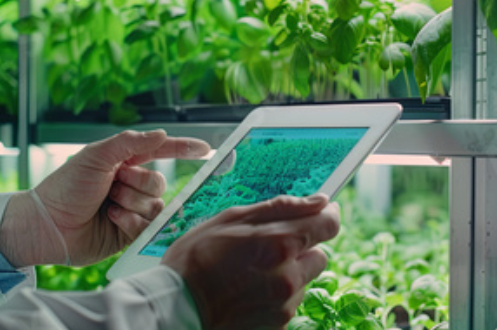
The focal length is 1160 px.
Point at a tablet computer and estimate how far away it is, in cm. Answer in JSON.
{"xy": [266, 169], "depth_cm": 83.3}
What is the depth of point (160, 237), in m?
0.851
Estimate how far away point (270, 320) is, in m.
0.699
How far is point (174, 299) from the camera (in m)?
0.683
